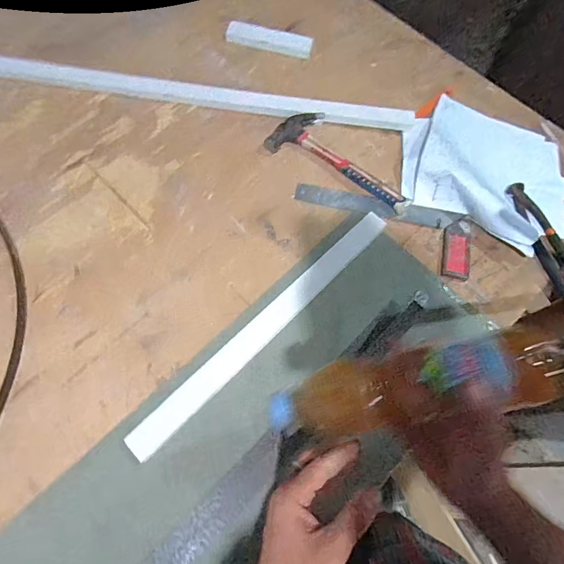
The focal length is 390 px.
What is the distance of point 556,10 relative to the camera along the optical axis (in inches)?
56.89

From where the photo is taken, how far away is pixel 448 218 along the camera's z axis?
0.662 meters

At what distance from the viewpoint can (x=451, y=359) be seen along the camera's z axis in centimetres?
31.5

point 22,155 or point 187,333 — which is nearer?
point 187,333

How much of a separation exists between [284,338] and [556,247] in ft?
1.575

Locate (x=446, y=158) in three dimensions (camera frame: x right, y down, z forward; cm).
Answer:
(27.7, -20.8, 65.1)

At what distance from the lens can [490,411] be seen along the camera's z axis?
0.306 meters

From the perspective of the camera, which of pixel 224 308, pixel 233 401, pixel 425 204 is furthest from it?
pixel 425 204

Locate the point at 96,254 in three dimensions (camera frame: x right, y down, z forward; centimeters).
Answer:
(-29.9, -4.4, 62.3)

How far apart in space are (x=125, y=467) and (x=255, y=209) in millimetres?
429

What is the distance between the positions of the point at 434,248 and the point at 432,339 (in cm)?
15.6

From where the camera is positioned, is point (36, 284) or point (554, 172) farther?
point (554, 172)

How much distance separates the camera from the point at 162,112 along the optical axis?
72.8cm

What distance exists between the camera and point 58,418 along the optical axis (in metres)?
0.533

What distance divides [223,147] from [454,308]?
0.481m

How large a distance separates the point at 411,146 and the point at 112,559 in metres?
0.761

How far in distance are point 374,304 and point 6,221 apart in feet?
1.984

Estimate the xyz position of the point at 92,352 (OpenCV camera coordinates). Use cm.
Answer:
(-27.6, 10.3, 56.5)

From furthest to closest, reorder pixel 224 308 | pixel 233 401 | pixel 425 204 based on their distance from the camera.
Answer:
pixel 425 204 → pixel 224 308 → pixel 233 401

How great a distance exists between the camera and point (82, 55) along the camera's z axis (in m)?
0.772

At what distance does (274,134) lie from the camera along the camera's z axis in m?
0.696

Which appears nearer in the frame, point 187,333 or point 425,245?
point 187,333

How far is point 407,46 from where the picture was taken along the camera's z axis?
0.791 m
